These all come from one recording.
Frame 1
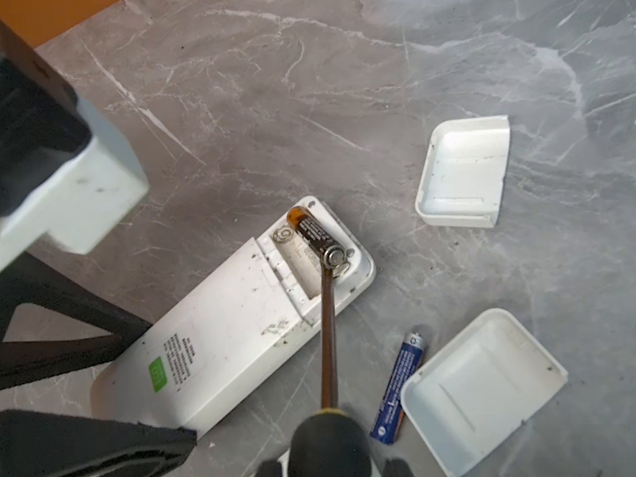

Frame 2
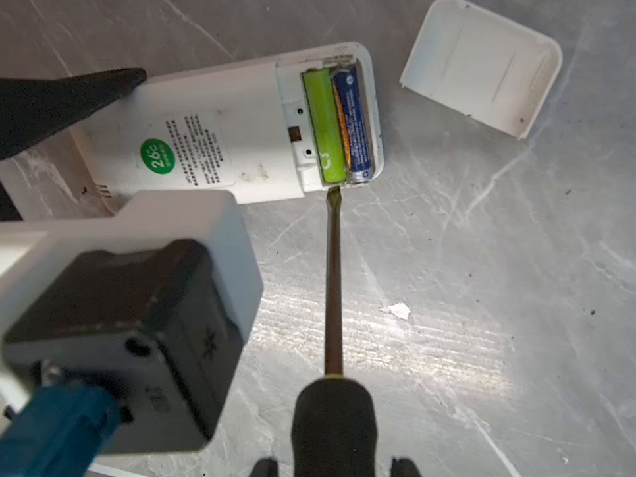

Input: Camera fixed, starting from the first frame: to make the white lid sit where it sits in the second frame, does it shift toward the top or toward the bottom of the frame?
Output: Toward the top
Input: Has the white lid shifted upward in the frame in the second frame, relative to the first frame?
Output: Yes
